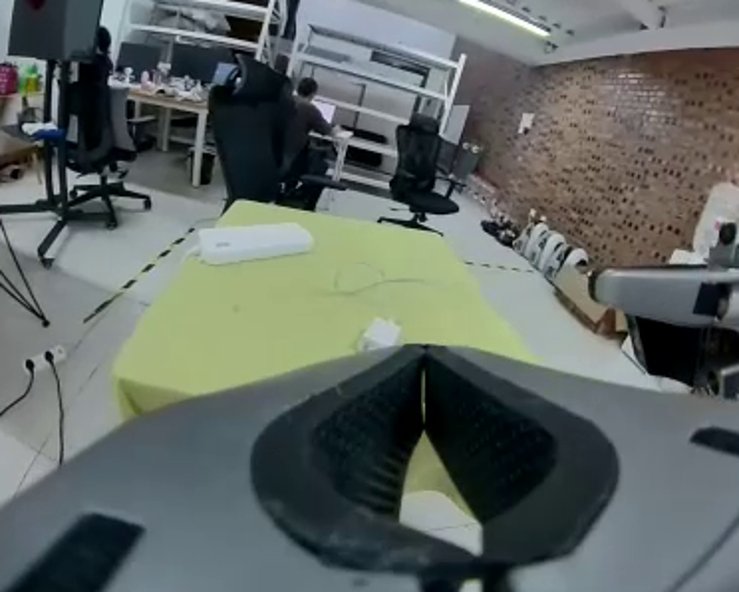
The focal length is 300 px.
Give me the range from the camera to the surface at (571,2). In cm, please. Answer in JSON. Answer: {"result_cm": 173.9}
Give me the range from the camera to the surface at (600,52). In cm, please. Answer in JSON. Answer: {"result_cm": 192.7}
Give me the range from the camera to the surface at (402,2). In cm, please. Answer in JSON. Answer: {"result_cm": 254.1}
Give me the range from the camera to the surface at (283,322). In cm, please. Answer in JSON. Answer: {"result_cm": 46.2}
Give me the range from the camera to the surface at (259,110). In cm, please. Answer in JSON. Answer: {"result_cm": 110.7}
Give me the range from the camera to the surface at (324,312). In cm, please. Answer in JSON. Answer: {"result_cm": 50.3}
